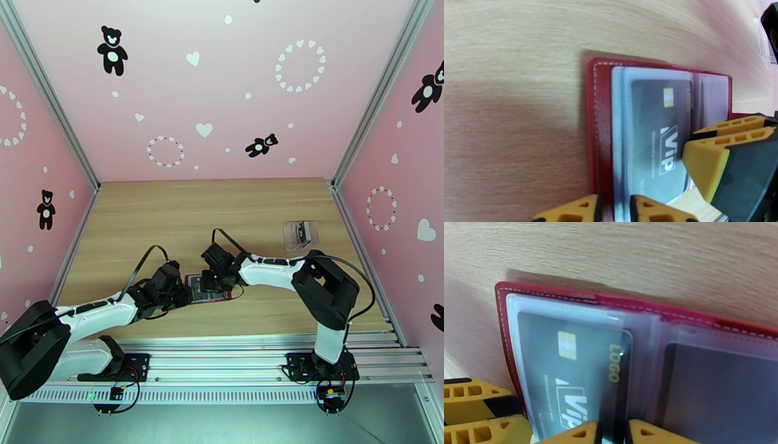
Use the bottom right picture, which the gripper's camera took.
Input: Please report the left/right offset of the VIP card at (x=565, y=374) from the gripper. I need it in millimetres. Roughly is fine. Tell me briefly.
Output: Just about 22 millimeters to the left.
Input: Say whether I should move up or down, in my camera's view, to point at the VIP card at (x=565, y=374). Tell me briefly.
Output: Should be up.
Input: remaining TCP advance to the VIP card at (x=565, y=374) (millimetres)? Roughly is fine. Tell me briefly.
Output: About 15 millimeters.
Input: What up/down adjustment of the end effector, in its own frame, centers it on the holder at (x=656, y=309) (millimetres)? Roughly is fine. Tell me briefly.
Output: Approximately 53 millimeters up.
Input: how far forward must the claw go to be level with the holder at (x=656, y=309)
I need it in millimetres. Roughly is fine. Tell me briefly.
Output: 10 millimeters more.
Input: side-to-side offset of the holder at (x=656, y=309) from fingertips
I need it in millimetres. Roughly is fine. Tell me briefly.
Output: Maybe 13 millimeters to the right.
